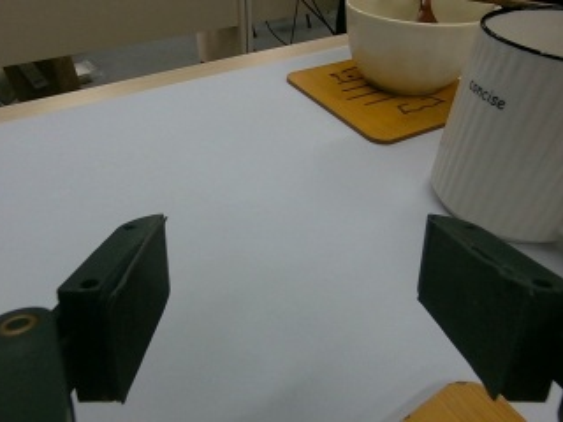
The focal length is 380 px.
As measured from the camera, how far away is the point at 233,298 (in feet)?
0.59

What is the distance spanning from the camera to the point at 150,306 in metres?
0.08

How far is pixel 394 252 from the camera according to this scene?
0.667 feet

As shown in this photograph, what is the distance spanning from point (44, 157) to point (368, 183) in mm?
224

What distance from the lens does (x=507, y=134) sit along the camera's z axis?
0.18 m

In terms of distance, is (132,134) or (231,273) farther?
(132,134)

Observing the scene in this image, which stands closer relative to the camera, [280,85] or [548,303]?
[548,303]

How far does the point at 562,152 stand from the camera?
16.7cm

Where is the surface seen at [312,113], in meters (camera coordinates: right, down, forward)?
(0.025, -0.081, 0.316)

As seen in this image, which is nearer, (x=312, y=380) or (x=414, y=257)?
(x=312, y=380)

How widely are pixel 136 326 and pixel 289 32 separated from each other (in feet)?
8.53

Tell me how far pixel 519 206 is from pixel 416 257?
55 millimetres

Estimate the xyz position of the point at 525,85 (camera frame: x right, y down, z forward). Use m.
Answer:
(0.101, -0.052, 0.162)

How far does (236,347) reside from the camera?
0.16 m

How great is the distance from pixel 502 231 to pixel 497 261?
0.15 metres

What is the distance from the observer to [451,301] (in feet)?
0.29

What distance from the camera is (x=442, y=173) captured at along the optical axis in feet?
0.73

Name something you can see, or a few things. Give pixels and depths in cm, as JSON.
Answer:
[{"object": "white ribbed mug", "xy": [541, 123], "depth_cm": 16.5}]
